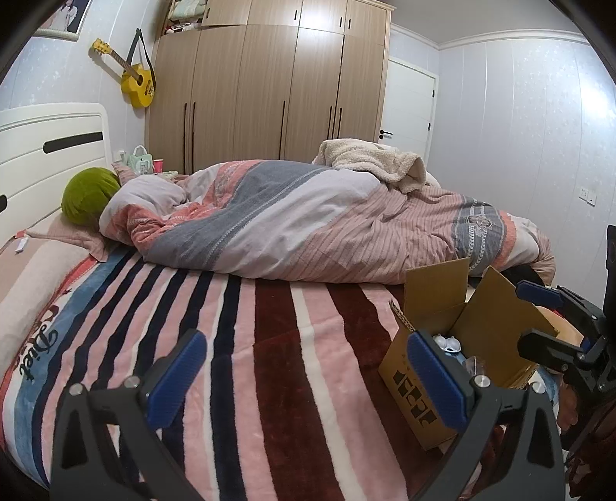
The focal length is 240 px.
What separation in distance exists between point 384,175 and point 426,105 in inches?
100.29

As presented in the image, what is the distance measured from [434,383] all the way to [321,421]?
23.7 cm

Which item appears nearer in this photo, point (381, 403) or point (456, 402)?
point (456, 402)

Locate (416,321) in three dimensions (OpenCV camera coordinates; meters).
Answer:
(0.143, 0.091, 0.278)

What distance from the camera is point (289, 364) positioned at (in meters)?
0.324

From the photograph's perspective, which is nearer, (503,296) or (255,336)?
(503,296)

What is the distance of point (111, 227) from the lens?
1.633 feet

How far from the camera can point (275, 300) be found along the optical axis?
0.459 m

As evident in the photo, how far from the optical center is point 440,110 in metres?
2.289

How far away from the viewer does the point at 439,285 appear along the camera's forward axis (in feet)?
0.910

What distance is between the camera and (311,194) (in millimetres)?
560

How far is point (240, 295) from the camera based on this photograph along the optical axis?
1.533 feet

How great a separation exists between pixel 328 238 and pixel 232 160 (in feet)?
5.745

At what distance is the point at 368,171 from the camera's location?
2.575 ft

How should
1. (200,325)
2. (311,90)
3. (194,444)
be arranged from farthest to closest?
(311,90)
(200,325)
(194,444)

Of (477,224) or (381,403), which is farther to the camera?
(477,224)

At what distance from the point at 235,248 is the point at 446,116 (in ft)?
9.908

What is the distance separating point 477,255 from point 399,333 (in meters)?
0.412

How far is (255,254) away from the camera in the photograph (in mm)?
486

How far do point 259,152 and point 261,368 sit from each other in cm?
194.0

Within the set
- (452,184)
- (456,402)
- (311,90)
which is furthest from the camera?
(452,184)

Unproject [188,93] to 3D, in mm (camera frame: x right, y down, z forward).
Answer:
(-1013, -1359, 1518)

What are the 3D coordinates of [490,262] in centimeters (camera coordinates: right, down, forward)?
(49.3, 2.5, 50.2)
